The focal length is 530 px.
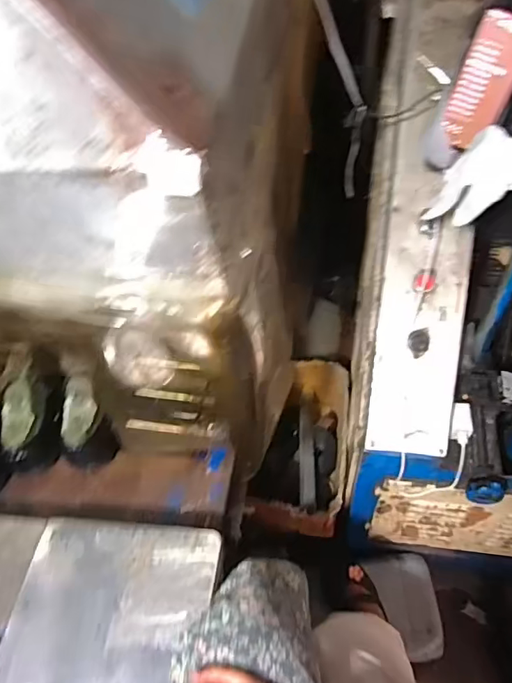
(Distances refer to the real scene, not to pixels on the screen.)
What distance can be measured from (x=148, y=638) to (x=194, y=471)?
0.242 metres

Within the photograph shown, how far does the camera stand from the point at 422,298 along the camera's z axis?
792 mm

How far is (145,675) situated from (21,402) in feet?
1.346

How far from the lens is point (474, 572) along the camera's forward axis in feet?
4.523

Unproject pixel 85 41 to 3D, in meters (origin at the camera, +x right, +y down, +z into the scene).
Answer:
(-0.103, -0.180, 0.351)

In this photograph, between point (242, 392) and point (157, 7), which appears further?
point (242, 392)

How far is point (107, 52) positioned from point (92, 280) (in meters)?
0.191

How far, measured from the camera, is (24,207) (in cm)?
41.6

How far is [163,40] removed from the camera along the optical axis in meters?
0.401

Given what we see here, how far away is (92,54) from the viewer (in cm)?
35.1

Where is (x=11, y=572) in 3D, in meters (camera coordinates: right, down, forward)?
(-0.288, 0.276, 0.614)

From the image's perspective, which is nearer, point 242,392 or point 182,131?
point 182,131

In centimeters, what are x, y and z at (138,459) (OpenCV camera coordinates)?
(-17.1, 17.8, 76.9)

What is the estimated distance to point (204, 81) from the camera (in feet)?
1.359

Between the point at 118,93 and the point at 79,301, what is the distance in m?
0.207

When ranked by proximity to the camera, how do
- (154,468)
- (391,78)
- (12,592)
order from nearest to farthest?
(12,592)
(154,468)
(391,78)

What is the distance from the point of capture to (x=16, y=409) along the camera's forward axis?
0.757m

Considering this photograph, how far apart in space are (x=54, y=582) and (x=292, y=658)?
29.3cm

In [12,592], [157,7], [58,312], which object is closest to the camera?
[157,7]

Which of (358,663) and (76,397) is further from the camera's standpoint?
(76,397)

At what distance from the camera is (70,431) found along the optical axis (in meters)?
0.738

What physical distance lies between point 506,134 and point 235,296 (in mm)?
361

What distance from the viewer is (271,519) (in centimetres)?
112.5
